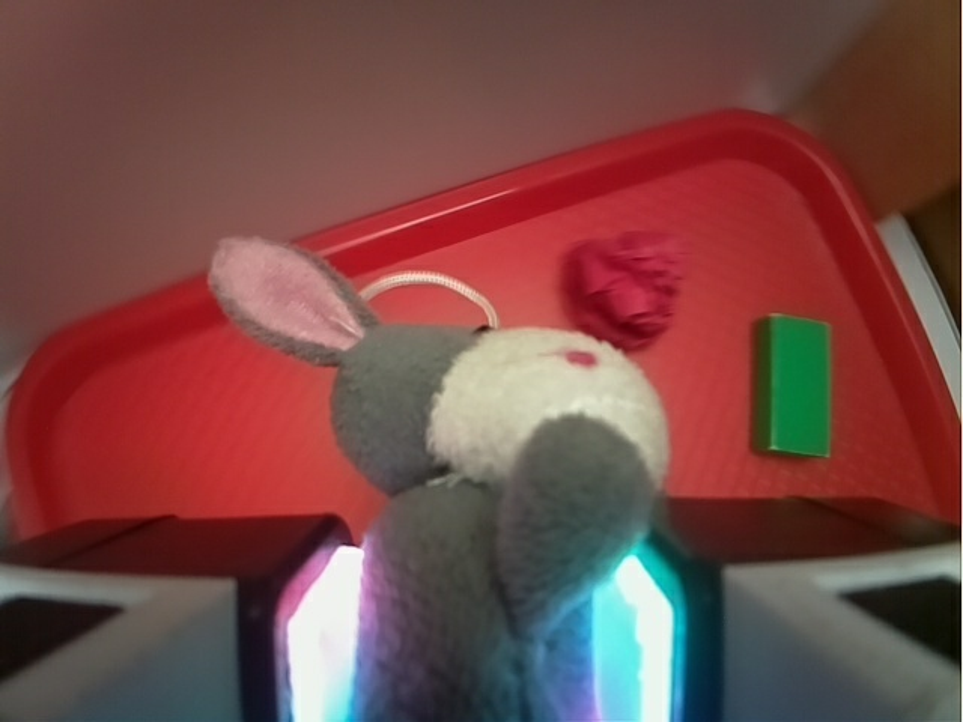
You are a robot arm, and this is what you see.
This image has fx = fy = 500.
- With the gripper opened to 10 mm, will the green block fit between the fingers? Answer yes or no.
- No
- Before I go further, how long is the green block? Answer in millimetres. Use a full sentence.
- The span of the green block along its longest direction is 62 mm.
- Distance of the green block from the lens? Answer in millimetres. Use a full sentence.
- Along the camera's viewing axis, the green block is 216 mm out.
